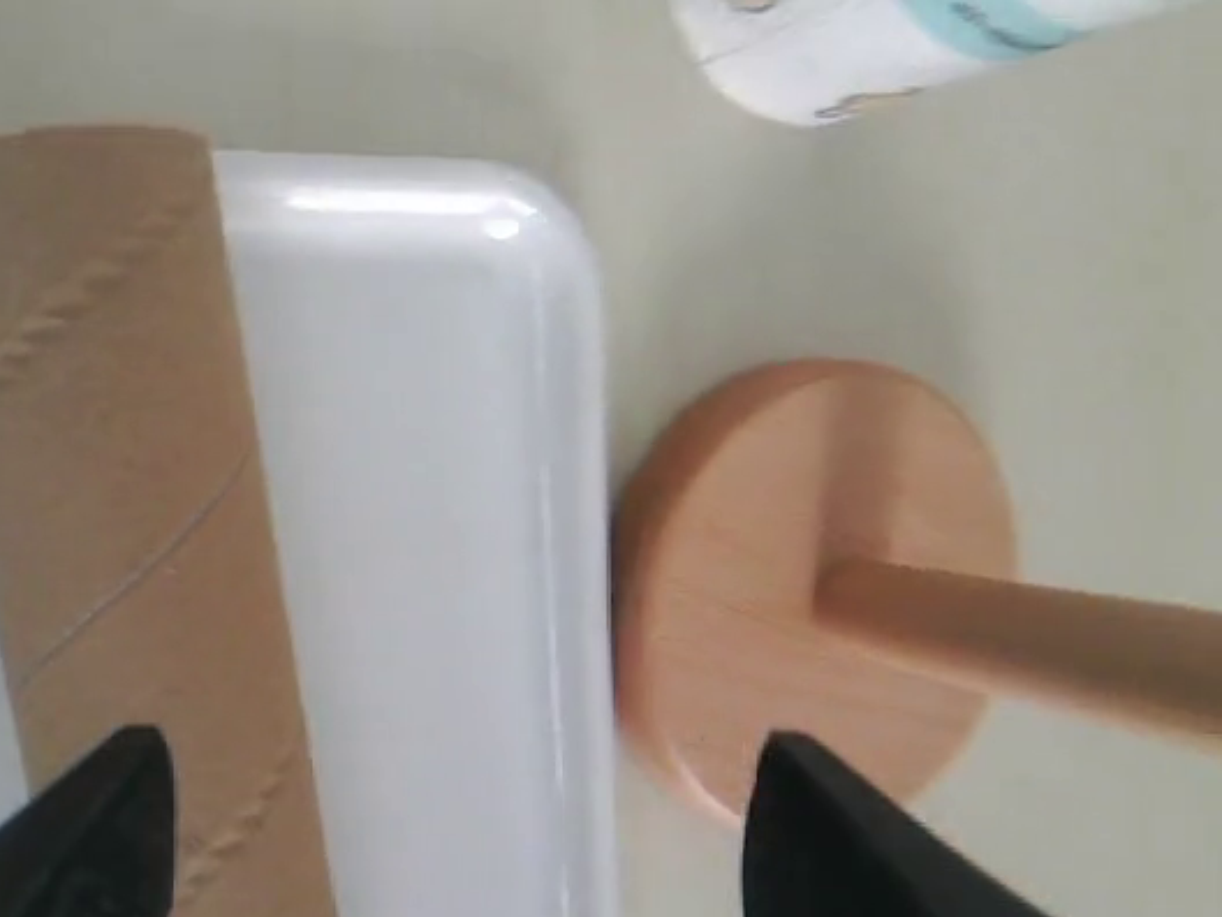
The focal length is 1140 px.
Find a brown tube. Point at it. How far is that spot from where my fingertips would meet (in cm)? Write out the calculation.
Where the fingertips would meet: at (472, 812), depth ≈ 12.0 cm
Brown tube: at (72, 241), depth ≈ 17.8 cm
Ahead = object depth − fingertip depth = 17.8 − 12.0 = 5.8 cm
Right of the fingertips ≈ -6.2 cm
Down from the fingertips ≈ -7.3 cm
Distance = √(ahead² + right² + down²) = √(5.8² + (-6.2)² + (-7.3)²) = 11.2 cm
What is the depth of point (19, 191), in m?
0.17
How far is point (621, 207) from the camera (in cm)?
28.6
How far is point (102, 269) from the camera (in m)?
0.18
